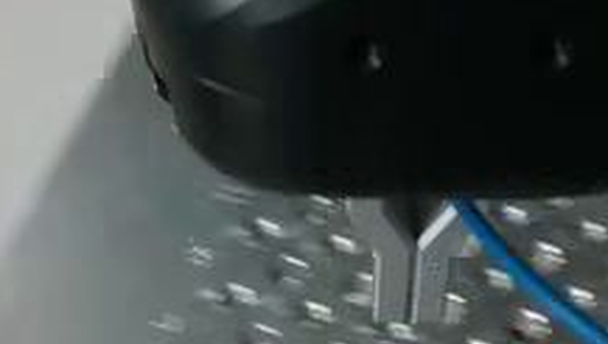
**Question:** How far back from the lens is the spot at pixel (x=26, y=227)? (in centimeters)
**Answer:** 22.5 centimeters, roughly.

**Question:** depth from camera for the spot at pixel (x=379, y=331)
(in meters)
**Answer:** Estimated at 0.201 meters.

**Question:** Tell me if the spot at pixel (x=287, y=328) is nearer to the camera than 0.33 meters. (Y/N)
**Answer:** Y

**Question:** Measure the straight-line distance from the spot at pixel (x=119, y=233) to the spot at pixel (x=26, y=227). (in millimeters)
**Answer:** That's roughly 24 millimeters.

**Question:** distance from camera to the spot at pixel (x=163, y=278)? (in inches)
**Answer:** Roughly 8.4 inches from the viewpoint.

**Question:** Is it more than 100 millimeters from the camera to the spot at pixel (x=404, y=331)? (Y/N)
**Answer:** Y

